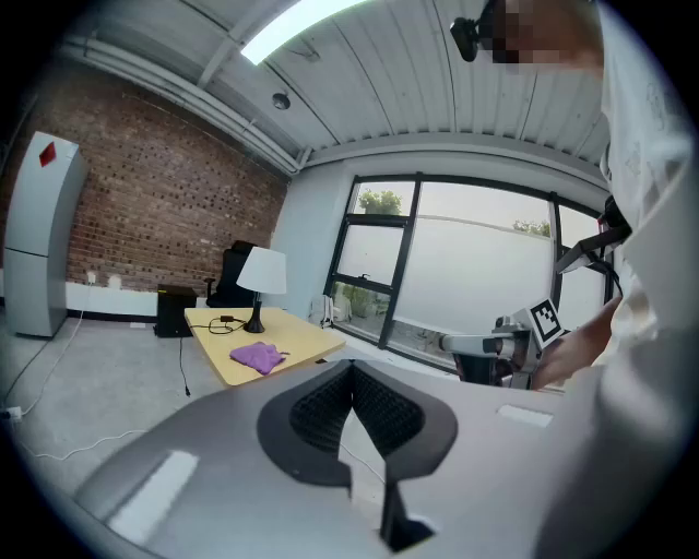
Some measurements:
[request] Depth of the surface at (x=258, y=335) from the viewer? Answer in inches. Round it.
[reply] 25 inches
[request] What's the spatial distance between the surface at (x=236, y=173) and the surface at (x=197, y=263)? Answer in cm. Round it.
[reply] 131 centimeters
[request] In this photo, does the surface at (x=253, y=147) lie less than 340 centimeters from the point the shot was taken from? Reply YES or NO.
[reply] YES
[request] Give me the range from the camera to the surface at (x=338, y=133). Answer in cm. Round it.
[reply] 179 centimeters
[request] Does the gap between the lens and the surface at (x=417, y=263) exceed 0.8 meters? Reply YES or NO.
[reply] YES
